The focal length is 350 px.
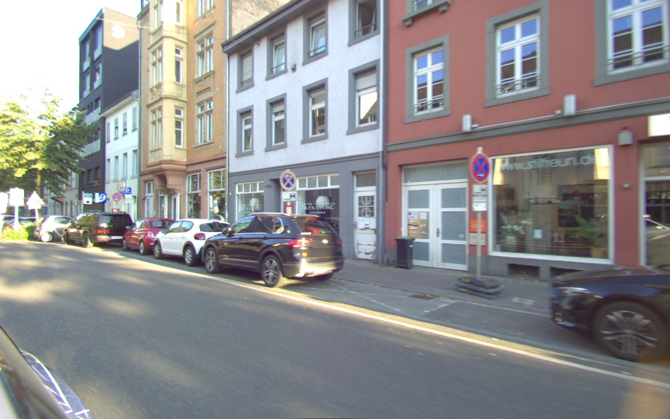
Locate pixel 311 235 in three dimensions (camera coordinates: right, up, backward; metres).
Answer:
(-0.40, -0.59, -7.66)

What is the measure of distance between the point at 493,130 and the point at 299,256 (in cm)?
583

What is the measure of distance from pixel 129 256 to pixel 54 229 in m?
10.6

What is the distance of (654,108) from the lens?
270 inches

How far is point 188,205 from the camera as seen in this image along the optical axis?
68.8 feet

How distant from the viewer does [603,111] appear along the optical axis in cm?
737

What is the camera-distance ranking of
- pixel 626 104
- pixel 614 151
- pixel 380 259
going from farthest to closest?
pixel 380 259 > pixel 614 151 > pixel 626 104

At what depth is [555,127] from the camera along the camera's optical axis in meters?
8.03

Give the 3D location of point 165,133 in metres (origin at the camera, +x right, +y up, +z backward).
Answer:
(-9.38, 4.16, -19.86)

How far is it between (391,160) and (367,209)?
71.5 inches

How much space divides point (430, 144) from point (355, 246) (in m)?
3.97

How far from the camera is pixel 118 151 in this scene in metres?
28.9

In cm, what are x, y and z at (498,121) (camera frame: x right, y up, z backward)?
(429, 215, -887)

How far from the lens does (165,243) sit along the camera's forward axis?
473 inches

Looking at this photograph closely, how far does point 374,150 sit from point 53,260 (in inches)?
448

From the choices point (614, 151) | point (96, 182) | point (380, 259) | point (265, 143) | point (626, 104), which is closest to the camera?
point (626, 104)

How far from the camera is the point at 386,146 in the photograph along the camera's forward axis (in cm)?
1098

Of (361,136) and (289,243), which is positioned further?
(361,136)

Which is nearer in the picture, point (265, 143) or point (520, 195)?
point (520, 195)

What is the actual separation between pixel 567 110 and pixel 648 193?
92.8 inches

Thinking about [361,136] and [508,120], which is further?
[361,136]

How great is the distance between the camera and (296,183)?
11018 mm

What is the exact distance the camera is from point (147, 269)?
398 inches
